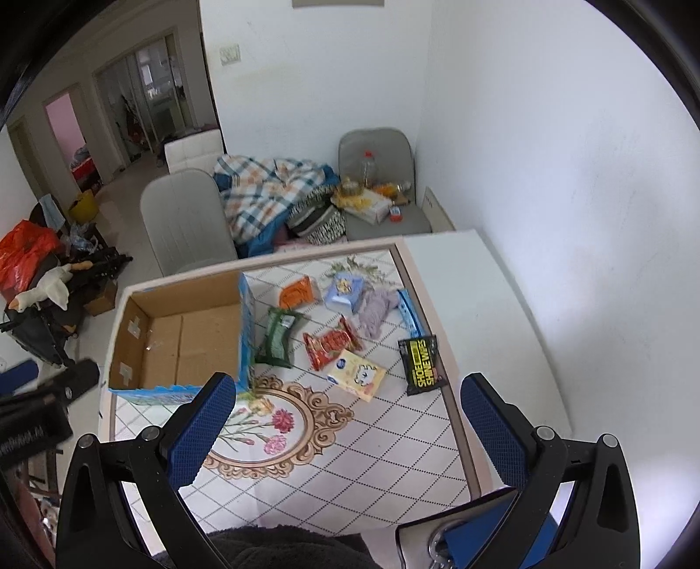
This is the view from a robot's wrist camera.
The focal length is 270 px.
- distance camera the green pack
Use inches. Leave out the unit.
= 21.4
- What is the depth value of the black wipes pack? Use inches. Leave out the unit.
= 20.7
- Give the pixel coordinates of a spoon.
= not in view
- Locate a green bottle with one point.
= green bottle not found
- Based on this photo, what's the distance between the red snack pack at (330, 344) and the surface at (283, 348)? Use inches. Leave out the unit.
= 3.9
